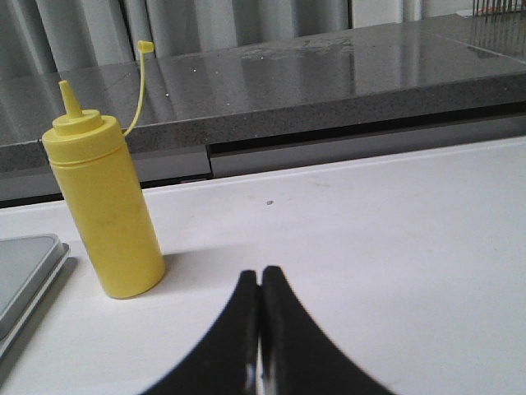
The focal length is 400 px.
- Give the along-axis distance from the fingertip plane to the bottle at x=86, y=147.
- around 20.1 cm
- how far sideways is the bottle from the tool tip
- 13.6 cm to the left
